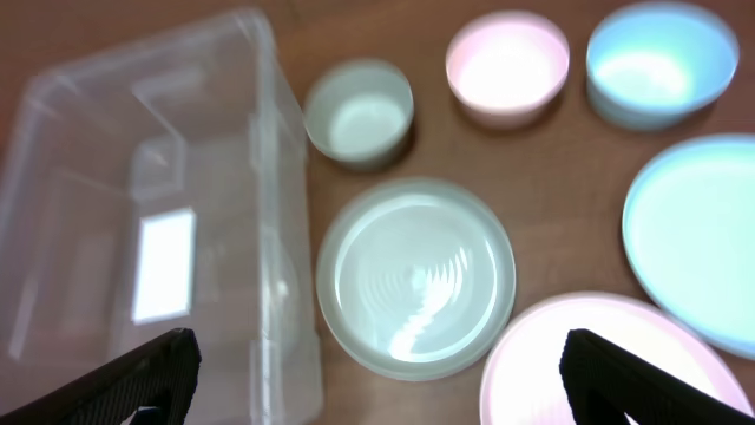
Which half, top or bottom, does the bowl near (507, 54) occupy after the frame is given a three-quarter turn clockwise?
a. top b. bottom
a. top
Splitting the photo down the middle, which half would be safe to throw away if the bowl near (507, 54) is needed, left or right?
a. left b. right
a. left
